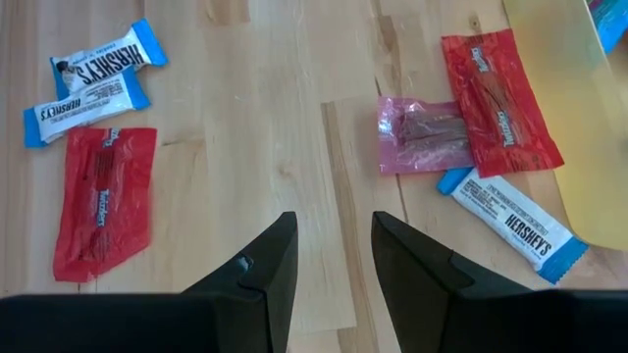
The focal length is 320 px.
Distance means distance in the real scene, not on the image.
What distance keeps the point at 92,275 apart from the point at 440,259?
0.232 m

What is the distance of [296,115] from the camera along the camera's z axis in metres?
0.234

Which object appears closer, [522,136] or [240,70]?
[522,136]

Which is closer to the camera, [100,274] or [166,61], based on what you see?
[100,274]

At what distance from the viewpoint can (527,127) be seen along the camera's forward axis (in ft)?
0.687

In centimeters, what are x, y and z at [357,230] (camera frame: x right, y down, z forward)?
(3.0, 3.7, 21.4)

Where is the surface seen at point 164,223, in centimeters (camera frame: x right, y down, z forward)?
(-10.4, 3.3, 22.3)

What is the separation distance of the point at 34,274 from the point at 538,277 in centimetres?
33.7

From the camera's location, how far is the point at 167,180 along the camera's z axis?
0.752ft

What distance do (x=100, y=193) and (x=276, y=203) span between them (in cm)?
12.3

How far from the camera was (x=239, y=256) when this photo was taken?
7.3 centimetres

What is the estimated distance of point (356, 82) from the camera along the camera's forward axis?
237 mm

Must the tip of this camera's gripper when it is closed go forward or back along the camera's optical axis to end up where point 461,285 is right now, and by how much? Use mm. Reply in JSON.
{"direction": "back", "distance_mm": 47}

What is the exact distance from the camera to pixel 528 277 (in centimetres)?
20.2

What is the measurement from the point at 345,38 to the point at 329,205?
0.423 ft

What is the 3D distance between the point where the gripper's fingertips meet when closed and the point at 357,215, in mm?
109

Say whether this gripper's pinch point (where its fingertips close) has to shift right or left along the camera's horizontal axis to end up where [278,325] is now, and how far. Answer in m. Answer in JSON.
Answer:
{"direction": "left", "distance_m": 0.018}

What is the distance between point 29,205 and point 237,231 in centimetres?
15.7

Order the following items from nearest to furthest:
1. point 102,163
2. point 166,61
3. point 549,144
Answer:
point 549,144, point 102,163, point 166,61

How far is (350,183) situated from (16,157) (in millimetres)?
252

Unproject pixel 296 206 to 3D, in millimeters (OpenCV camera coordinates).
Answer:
(-11, 21, 220)

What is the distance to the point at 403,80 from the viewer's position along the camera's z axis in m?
0.235

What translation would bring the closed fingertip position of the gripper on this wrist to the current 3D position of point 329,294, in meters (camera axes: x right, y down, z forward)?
(0.000, 0.059, 0.098)

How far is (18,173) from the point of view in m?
0.237

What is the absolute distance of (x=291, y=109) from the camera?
0.772 ft

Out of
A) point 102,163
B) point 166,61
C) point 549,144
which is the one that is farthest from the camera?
point 166,61

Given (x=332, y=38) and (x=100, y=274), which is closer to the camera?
(x=100, y=274)
